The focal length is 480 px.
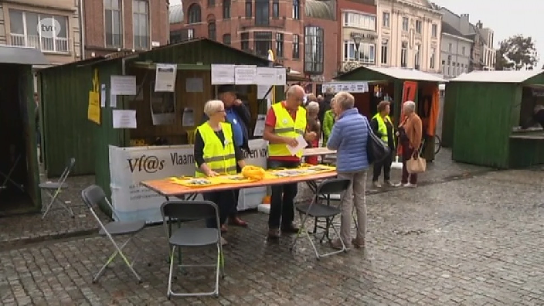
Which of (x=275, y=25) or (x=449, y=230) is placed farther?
(x=275, y=25)

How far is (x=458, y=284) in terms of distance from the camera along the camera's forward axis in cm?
454

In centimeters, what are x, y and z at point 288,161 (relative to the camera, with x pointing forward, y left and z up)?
(596, -21, -11)

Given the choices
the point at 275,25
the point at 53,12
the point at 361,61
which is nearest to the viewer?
the point at 53,12

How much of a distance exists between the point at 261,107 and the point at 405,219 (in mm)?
2781

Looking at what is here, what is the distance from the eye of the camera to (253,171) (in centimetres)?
514

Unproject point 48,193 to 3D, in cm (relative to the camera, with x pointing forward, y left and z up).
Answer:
(822, 386, -70)

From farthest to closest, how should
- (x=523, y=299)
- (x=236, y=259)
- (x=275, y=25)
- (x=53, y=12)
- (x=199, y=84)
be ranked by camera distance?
(x=275, y=25)
(x=53, y=12)
(x=199, y=84)
(x=236, y=259)
(x=523, y=299)

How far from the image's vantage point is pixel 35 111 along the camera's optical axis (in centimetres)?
687

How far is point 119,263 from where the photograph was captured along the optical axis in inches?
196

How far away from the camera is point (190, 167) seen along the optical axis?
669 centimetres

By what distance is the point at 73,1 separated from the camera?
69.9 ft

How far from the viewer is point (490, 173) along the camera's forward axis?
433 inches

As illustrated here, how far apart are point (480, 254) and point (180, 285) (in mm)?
3382

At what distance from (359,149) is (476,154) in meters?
8.13

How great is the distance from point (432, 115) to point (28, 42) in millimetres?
16915

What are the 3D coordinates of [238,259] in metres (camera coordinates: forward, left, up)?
(5.16, 0.37, -1.15)

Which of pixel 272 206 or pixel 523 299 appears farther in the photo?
pixel 272 206

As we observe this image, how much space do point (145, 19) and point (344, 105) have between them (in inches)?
905

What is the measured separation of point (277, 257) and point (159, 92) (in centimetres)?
362

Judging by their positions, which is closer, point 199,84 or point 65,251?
point 65,251

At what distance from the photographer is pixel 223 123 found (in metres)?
5.46

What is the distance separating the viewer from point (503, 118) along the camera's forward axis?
11492mm
